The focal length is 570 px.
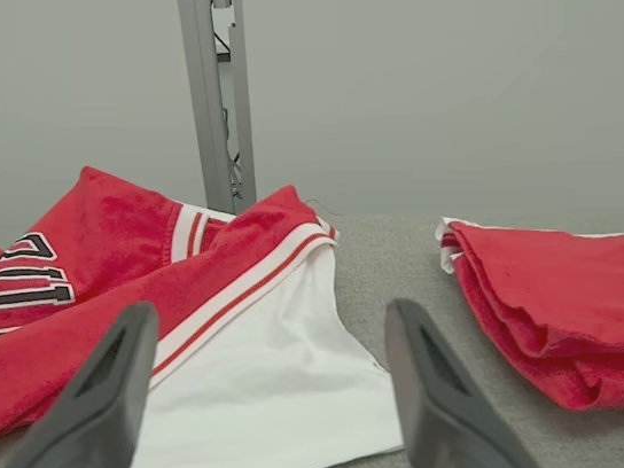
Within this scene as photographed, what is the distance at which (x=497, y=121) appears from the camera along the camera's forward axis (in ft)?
2.323

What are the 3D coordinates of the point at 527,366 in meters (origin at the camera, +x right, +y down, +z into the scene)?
(0.090, 0.056, 0.243)

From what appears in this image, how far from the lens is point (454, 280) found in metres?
0.344

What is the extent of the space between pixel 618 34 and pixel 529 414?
579mm

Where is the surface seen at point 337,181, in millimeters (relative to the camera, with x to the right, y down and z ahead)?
(31, -66, 733)

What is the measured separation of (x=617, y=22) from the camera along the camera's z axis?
2.195 feet

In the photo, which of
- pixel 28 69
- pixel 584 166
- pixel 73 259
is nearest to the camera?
pixel 73 259

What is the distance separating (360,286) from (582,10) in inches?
19.82

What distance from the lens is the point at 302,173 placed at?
2.379 ft

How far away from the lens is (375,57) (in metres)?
0.672

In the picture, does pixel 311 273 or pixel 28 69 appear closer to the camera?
pixel 311 273

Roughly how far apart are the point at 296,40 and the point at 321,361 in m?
0.495

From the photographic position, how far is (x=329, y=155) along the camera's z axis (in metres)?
0.718

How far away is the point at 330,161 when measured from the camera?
0.720 m

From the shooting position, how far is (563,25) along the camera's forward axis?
0.668 m

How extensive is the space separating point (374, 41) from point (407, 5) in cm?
5.1

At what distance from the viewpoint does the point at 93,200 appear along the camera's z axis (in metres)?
0.322

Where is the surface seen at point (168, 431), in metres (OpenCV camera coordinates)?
(-0.058, 0.080, 0.220)

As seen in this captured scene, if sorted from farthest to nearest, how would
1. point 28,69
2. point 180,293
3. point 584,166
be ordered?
point 584,166 > point 28,69 > point 180,293

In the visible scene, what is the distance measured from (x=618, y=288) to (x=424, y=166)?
1.544 ft

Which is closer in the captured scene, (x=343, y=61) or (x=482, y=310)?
(x=482, y=310)

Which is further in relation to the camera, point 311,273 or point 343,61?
point 343,61

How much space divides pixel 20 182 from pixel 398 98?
48.5 cm
